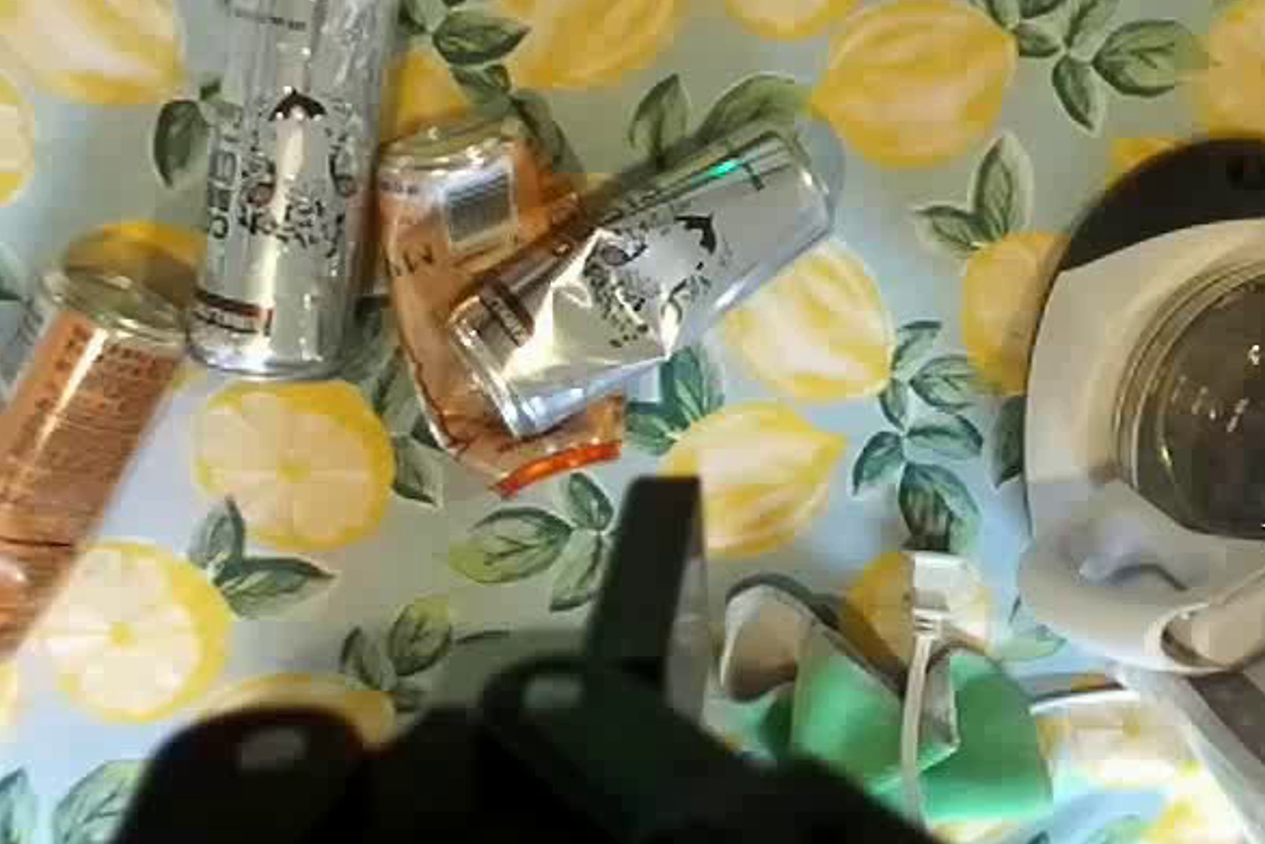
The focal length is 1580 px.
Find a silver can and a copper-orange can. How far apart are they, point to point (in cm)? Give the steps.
Silver can: at (305, 7), depth ~ 56.5 cm
Copper-orange can: at (46, 428), depth ~ 57.1 cm
Offset across the image ~ 17.8 cm
Depth offset = 57.1 - 56.5 = 0.6 cm
Straight-line distance = sqrt(offset across the image**2 + depth offset**2) = sqrt(17.8**2 + 0.6**2) = 17.8 cm
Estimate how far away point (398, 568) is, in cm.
66.6
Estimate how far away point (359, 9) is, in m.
0.574
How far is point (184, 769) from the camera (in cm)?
10.5
